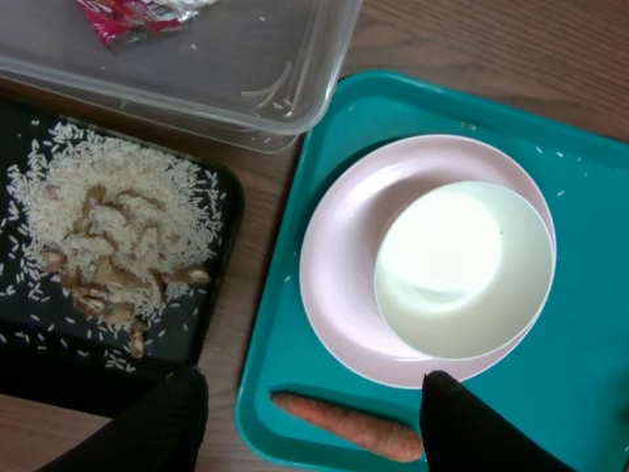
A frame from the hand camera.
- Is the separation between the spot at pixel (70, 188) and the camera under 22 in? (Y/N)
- Y
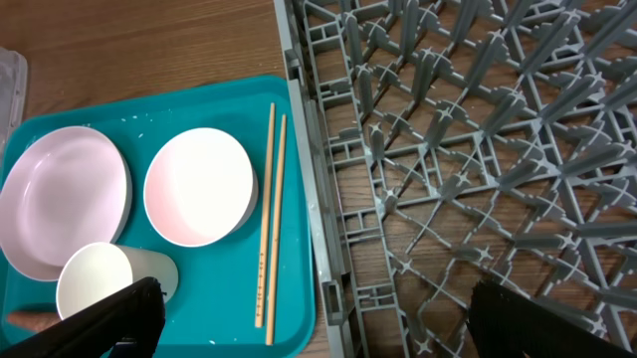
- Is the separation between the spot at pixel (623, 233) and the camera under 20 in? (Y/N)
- Y
